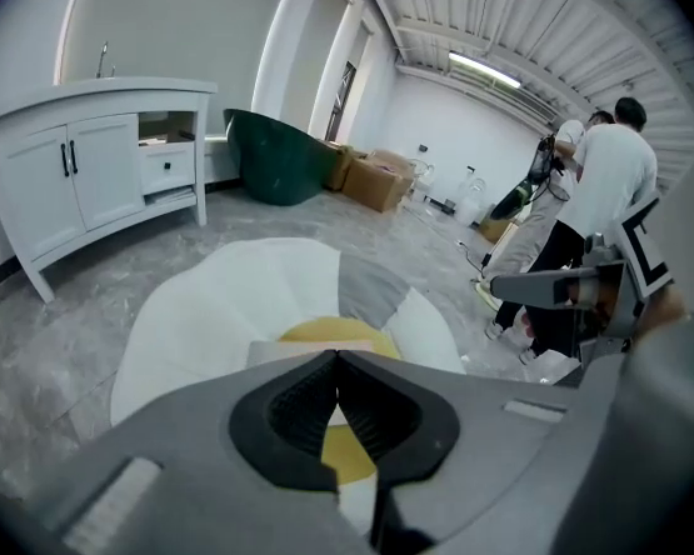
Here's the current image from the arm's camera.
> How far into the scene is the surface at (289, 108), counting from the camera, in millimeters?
Around 1430 millimeters.
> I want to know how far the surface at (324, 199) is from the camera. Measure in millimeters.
It's roughly 1750 millimeters from the lens.
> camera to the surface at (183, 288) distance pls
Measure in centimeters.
Approximately 36.7 centimeters.
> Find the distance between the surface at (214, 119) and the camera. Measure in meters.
It's about 0.934 meters away.
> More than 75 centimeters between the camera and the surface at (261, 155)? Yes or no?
Yes
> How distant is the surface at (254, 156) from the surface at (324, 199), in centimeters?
About 85.2 centimeters.
